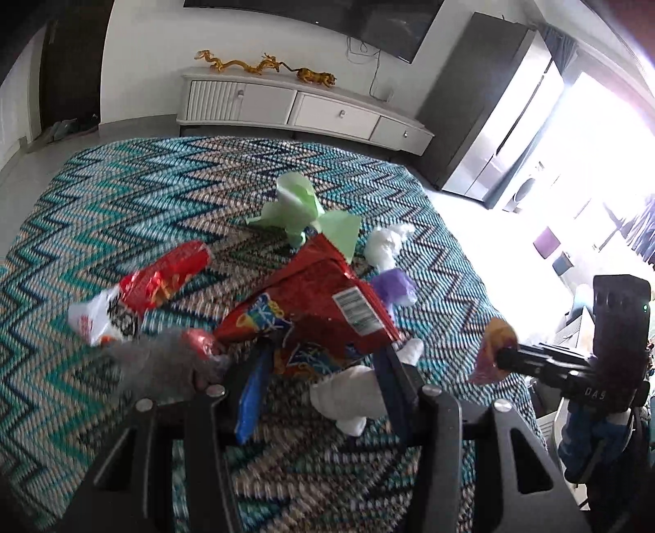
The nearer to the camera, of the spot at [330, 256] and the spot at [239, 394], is the spot at [239, 394].
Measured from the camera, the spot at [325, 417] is 14.2 centimeters away.
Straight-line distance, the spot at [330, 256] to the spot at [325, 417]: 10.1 centimeters.
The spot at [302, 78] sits 117.5 centimeters from the camera.
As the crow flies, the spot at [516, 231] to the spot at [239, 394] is 323.1 centimeters.
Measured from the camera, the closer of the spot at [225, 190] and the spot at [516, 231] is the spot at [225, 190].
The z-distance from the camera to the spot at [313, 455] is 12.6 centimeters.
